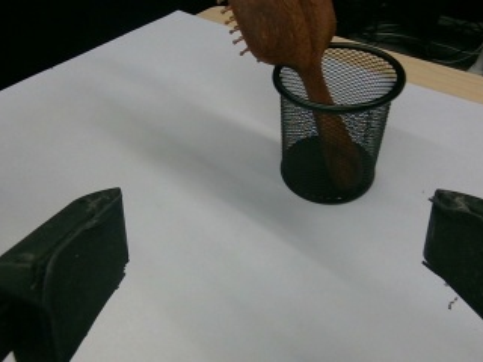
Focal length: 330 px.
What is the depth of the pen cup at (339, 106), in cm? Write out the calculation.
Physical span ≈ 12.4 cm
Edges: (339, 44), (339, 202)
Span in pixels = 202 - 44 = 158 px
Distance = focal length * physical span / span in pixels = 330 * 12.4 / 158 = 25.9 cm
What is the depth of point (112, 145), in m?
0.35
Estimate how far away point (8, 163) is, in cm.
34.3
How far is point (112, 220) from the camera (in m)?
0.08
